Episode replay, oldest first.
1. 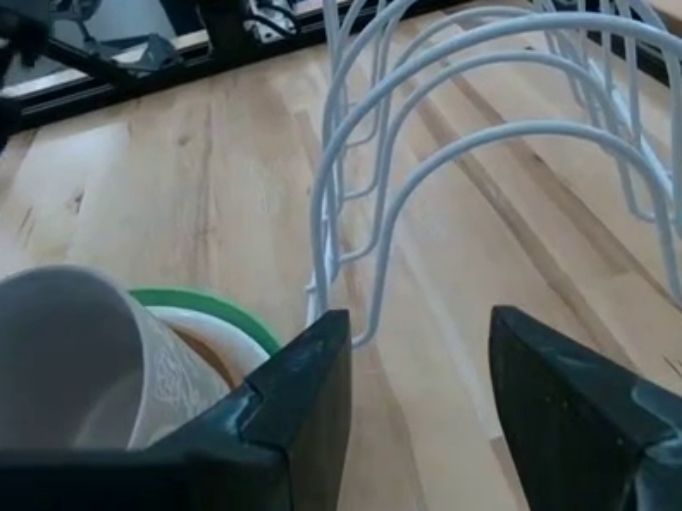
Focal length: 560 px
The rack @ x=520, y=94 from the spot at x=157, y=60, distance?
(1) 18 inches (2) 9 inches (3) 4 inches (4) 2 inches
1
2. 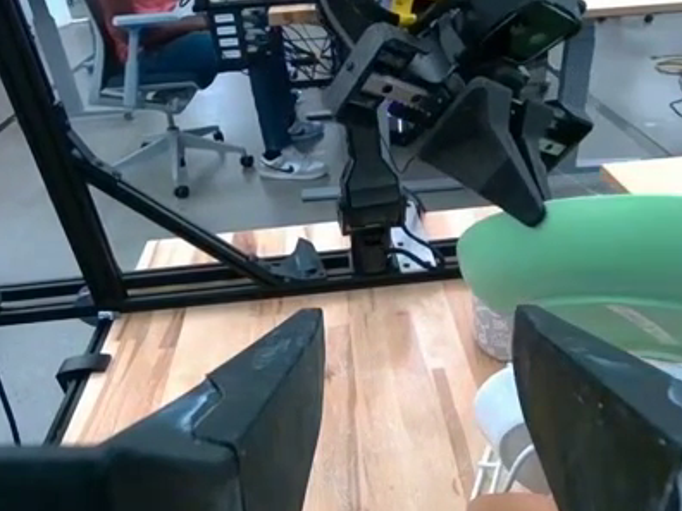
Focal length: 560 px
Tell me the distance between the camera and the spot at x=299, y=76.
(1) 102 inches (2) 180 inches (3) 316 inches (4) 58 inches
1
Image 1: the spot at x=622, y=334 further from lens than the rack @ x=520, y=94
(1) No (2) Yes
1
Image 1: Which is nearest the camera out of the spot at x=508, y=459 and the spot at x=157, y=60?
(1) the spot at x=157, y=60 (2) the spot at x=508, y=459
2
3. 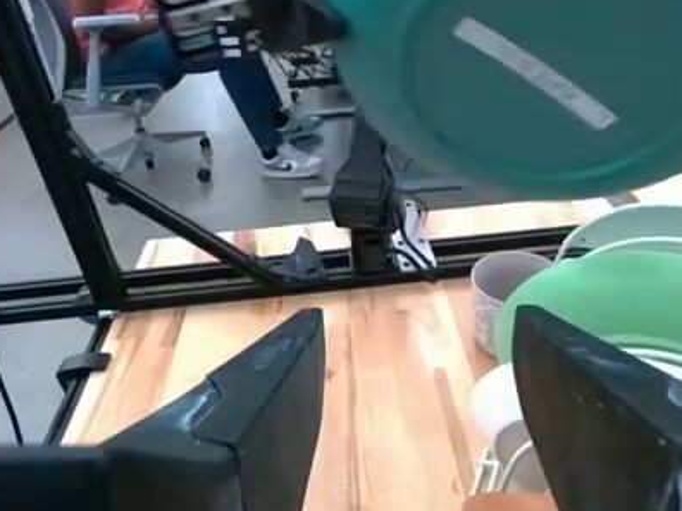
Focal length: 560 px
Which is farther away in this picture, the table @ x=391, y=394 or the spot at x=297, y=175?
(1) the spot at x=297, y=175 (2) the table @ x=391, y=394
1
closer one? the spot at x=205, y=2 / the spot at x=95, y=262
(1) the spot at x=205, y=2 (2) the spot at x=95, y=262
1
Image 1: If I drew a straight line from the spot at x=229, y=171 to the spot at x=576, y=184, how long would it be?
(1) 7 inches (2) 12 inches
2
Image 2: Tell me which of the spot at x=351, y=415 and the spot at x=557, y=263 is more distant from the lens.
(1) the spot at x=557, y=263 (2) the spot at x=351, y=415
2
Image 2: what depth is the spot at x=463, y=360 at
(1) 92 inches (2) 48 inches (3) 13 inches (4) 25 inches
4
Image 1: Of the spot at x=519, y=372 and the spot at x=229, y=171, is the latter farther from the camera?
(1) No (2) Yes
2
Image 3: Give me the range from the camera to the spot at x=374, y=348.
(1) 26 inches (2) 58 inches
1
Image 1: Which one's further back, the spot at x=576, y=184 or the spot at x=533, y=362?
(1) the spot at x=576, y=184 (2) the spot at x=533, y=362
1
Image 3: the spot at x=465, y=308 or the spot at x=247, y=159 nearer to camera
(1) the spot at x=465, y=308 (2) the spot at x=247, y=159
1
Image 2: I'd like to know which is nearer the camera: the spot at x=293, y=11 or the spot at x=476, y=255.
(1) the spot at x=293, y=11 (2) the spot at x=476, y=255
2
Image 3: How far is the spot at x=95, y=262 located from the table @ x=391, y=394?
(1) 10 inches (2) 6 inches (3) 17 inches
3
